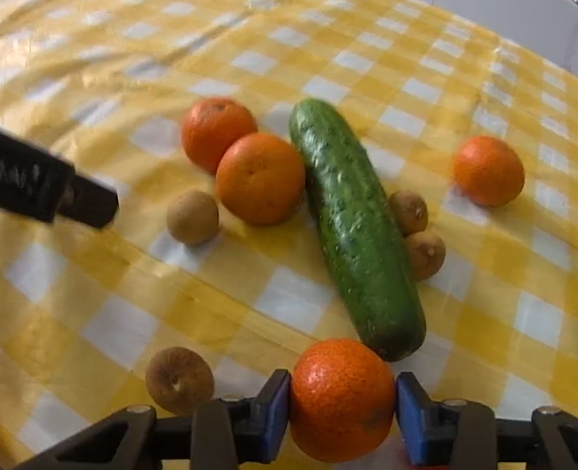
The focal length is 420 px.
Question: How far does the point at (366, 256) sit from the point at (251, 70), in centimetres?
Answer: ~20 centimetres

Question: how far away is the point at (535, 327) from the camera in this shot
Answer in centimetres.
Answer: ~20 centimetres

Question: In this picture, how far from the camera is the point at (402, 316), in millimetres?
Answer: ~167 millimetres

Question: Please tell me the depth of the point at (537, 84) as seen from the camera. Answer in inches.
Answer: ~15 inches

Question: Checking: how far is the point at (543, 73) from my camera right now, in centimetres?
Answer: ~41 centimetres

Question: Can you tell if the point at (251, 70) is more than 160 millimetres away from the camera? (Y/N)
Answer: Y

